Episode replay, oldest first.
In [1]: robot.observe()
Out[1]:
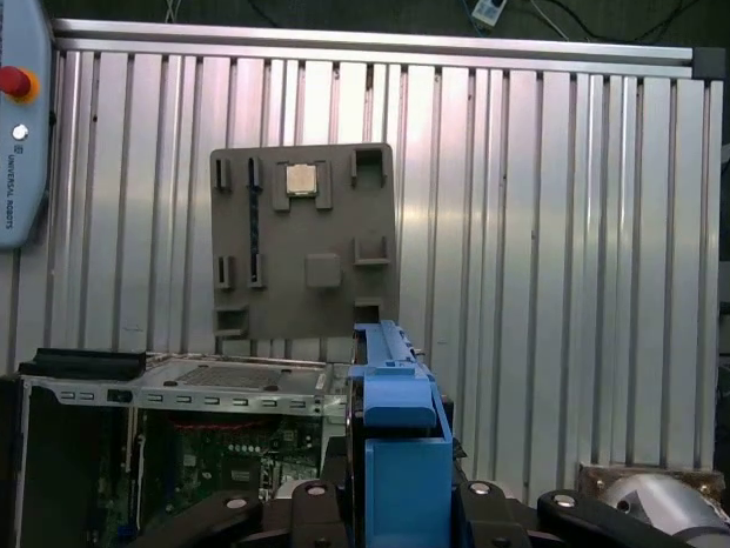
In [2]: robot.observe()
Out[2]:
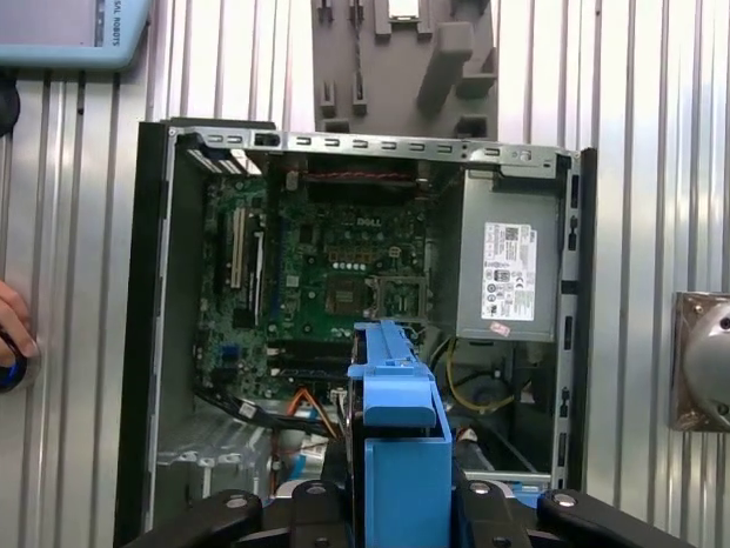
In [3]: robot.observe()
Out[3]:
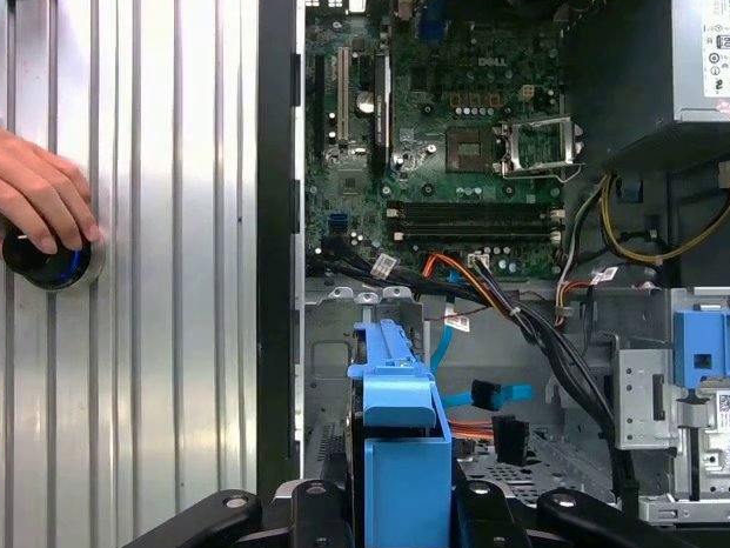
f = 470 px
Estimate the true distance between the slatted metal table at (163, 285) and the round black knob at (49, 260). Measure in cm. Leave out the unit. 9.4
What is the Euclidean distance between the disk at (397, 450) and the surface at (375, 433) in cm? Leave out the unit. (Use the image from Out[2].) 0.7
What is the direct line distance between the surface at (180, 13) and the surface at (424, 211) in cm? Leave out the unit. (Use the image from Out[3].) 30.7
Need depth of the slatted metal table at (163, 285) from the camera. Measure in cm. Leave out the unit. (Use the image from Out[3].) 43.7
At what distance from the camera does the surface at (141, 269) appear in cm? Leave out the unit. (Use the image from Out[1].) 53.2
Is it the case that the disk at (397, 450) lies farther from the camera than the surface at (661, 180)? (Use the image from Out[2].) no
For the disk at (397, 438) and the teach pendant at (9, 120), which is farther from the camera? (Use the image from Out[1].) teach pendant
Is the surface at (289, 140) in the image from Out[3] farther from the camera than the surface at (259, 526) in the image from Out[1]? yes
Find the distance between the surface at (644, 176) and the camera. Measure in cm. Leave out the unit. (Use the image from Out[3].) 43.9
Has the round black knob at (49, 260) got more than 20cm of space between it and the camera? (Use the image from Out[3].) yes
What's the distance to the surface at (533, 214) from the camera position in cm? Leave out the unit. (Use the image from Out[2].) 37.9
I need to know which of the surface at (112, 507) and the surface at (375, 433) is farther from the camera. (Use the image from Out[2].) surface at (112, 507)
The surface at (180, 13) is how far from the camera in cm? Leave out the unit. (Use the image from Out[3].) 45.0
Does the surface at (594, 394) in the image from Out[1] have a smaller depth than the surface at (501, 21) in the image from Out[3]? no
